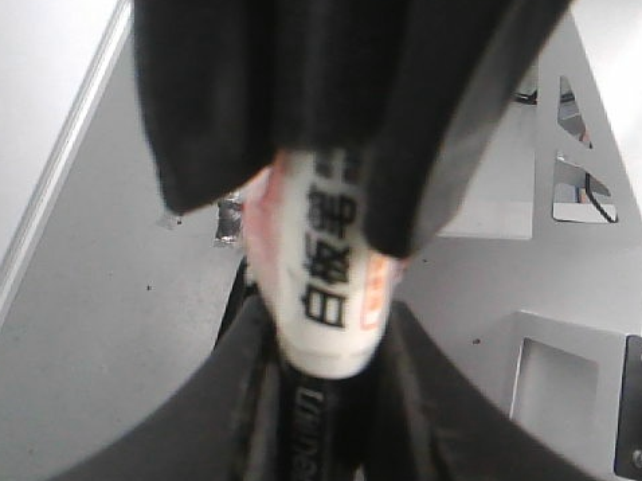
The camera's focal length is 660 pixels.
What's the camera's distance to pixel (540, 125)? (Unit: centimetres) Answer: 50.2 cm.
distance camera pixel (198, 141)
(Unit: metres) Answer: 0.072 m.
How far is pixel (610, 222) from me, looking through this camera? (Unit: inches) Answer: 20.5 in.
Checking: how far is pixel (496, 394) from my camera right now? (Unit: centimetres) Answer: 58.4 cm.
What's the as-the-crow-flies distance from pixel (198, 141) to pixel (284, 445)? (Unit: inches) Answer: 2.0 in.
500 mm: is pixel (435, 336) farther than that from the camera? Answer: Yes.
